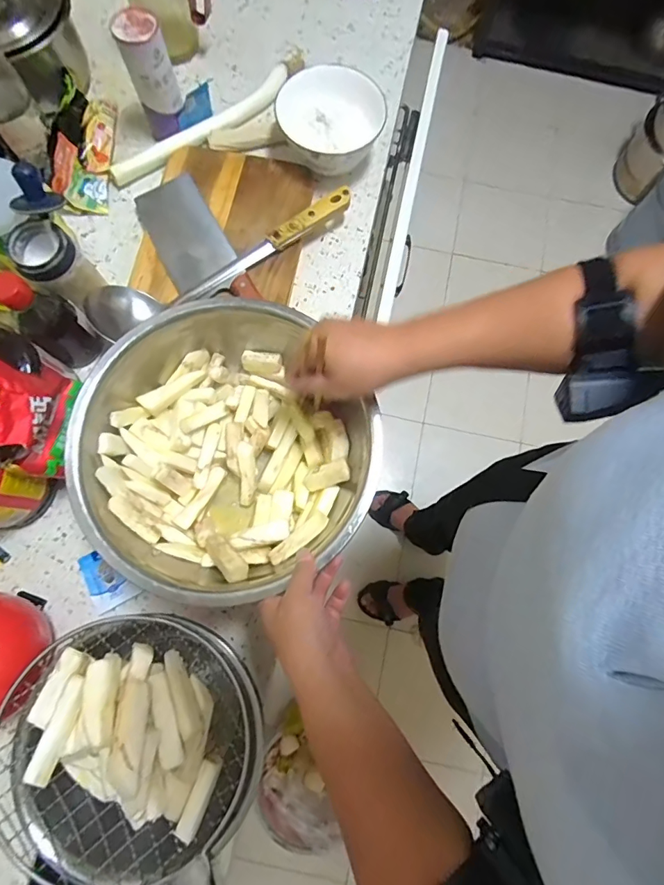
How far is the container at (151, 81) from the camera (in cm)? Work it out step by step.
Endpoints: (124, 7), (175, 133)
Real size ≈ 17.6 cm
Size in pixels = √((175 - 124)² + (133 - 7)²) = 136 px
Focal length ≈ 440 px
Depth = focal length × real size / size in pixels = 440 × 17.6 / 136 = 56.9 cm
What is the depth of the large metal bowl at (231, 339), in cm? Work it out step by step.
Endpoints: (64, 450), (382, 450)
Real size ≈ 33.7 cm
Size in pixels = 382 - 64 = 318 px
Depth = focal length × real size / size in pixels = 440 × 33.7 / 318 = 46.6 cm
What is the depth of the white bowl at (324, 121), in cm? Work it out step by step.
Endpoints: (274, 115), (387, 115)
Real size ≈ 15.1 cm
Size in pixels = 387 - 274 = 113 px
Depth = focal length × real size / size in pixels = 440 × 15.1 / 113 = 58.8 cm
